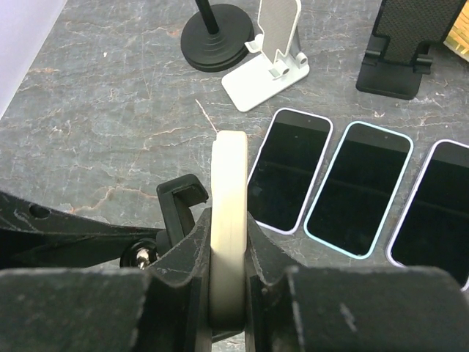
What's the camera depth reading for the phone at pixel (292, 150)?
13.7 inches
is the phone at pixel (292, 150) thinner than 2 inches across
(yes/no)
no
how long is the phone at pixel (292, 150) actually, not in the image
5.9 inches
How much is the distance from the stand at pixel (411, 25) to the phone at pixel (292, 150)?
6.8 inches
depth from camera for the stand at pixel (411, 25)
11.1 inches
